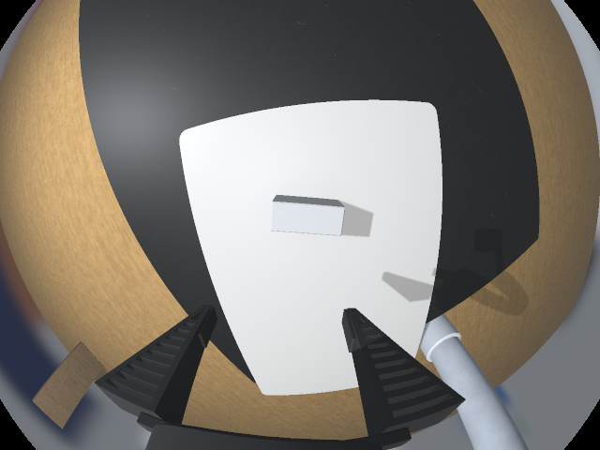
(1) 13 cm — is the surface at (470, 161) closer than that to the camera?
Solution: no
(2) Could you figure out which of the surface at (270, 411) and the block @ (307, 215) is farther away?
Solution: the surface at (270, 411)
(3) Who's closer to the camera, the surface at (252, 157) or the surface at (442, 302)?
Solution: the surface at (252, 157)
